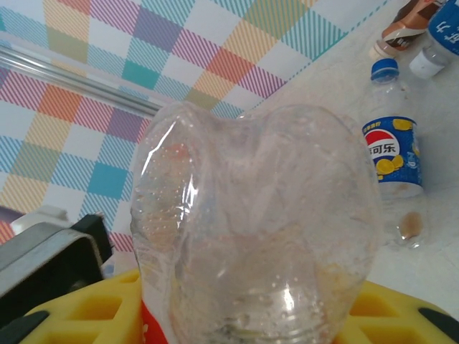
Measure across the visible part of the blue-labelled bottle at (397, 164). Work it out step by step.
Actual span ≈ 22.7 cm
Endpoints: (376, 63), (415, 246)
Span in pixels = √((415 - 376)² + (246 - 63)²) = 187 px
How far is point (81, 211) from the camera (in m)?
0.72
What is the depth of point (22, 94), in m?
0.72
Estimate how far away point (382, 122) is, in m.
0.31
